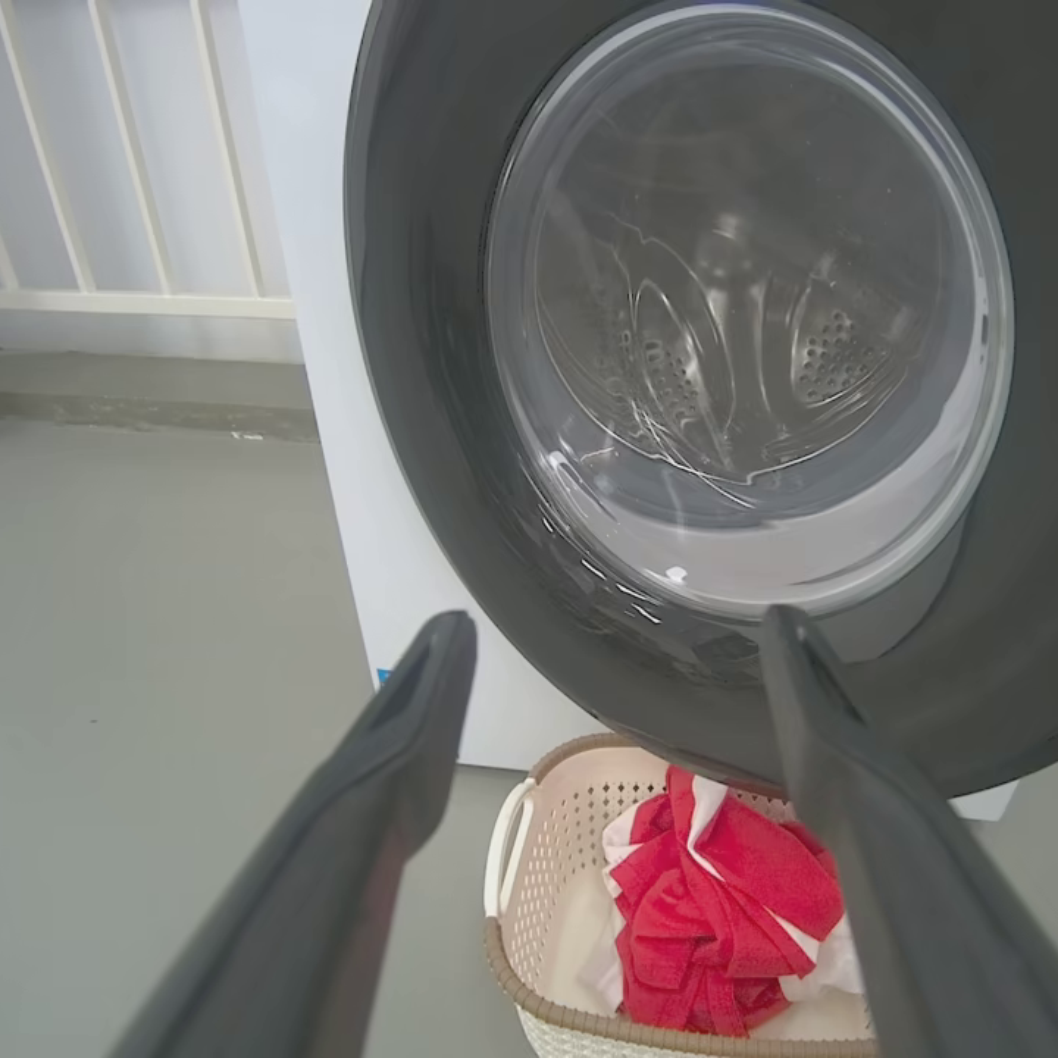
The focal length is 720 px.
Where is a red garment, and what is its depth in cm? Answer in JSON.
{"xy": [706, 945], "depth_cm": 48.0}
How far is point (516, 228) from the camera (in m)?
0.45
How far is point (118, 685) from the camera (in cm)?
84.0
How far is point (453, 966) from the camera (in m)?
0.57
